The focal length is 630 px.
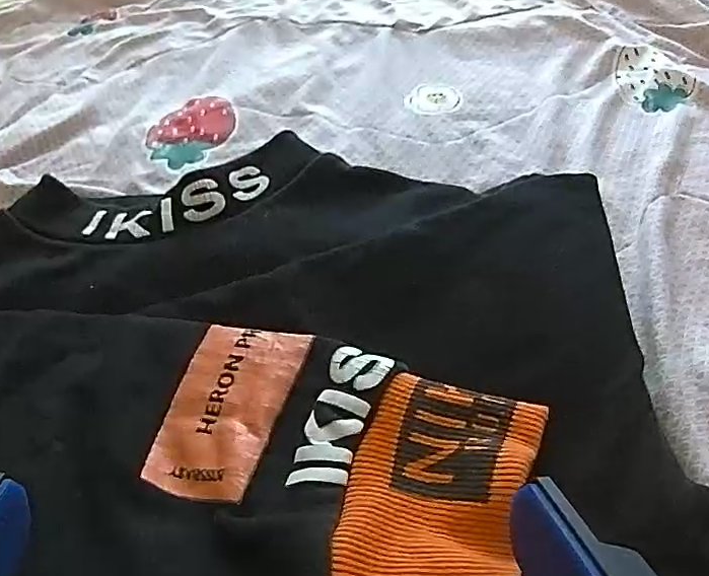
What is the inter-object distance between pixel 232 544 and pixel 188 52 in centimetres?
38.6

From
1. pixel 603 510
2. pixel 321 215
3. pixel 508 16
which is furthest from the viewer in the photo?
pixel 508 16

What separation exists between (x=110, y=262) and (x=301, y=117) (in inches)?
5.93

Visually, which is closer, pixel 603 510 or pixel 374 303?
pixel 603 510

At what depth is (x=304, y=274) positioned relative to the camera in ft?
0.805

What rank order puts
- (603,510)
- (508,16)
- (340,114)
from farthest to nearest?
(508,16) > (340,114) > (603,510)

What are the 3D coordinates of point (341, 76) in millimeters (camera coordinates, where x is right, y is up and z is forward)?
(-6, 136, 386)

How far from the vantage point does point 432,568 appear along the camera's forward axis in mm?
149

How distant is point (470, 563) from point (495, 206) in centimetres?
14.8

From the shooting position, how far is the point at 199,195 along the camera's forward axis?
28.1 centimetres

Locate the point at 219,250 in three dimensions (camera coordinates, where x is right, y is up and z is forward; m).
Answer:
(-0.058, 0.016, 0.263)

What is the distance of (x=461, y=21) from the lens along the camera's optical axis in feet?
1.397

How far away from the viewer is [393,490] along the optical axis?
0.563 feet

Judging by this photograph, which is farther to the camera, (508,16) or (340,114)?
(508,16)

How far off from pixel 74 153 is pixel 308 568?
0.309 meters

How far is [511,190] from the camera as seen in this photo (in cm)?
25.8

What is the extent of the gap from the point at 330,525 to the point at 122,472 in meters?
0.072

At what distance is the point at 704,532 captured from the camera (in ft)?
0.494

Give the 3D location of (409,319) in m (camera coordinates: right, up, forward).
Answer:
(0.020, -0.011, 0.224)

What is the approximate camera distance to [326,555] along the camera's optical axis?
151mm

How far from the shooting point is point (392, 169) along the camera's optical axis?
31.6 cm

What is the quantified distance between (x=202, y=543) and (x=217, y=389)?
57 millimetres

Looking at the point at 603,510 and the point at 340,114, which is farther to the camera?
the point at 340,114
